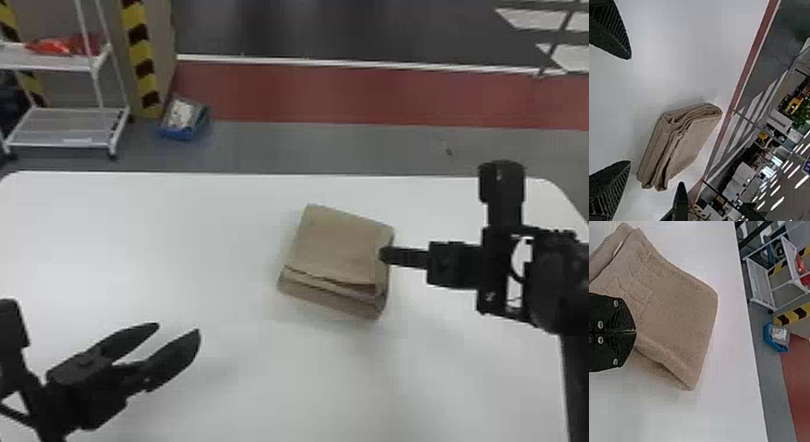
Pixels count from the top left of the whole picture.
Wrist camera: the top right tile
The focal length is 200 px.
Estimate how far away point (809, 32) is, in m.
5.351
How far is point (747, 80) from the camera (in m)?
3.395
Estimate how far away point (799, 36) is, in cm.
468.7
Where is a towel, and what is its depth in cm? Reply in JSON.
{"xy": [677, 142], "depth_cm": 38.4}
